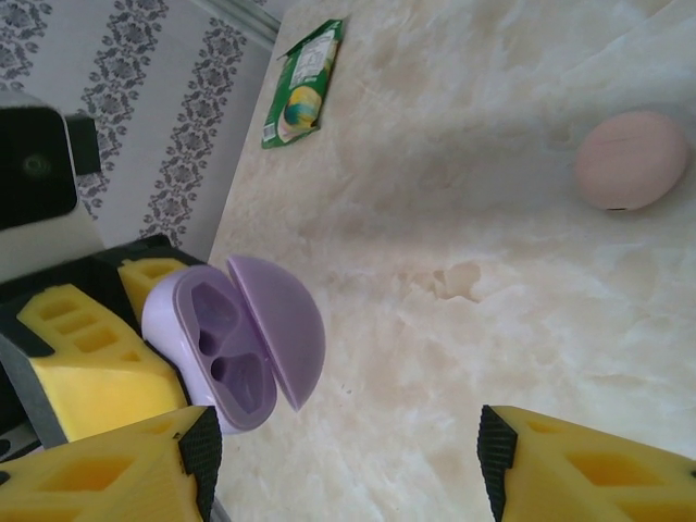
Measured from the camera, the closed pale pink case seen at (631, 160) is twenty centimetres away.
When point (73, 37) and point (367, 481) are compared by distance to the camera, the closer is point (367, 481).
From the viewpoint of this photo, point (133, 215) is sixty-nine centimetres away.
